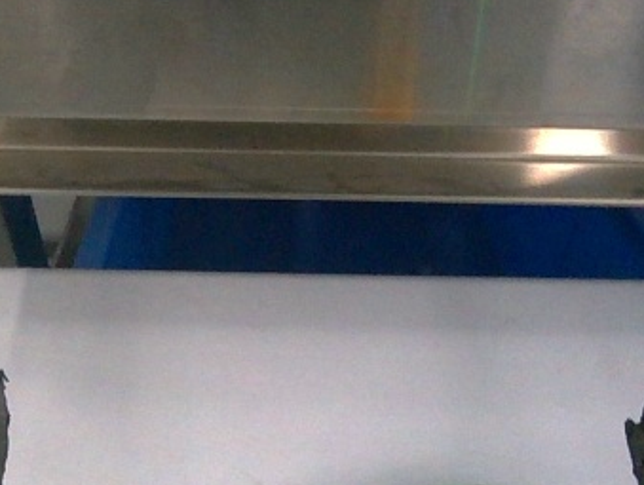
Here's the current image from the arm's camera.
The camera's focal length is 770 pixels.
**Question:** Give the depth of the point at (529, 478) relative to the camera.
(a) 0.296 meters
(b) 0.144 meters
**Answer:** a

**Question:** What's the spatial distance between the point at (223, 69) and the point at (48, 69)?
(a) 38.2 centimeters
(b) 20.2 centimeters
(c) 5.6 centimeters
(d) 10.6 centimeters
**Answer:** c

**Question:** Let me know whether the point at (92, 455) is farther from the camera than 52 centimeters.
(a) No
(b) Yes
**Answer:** a

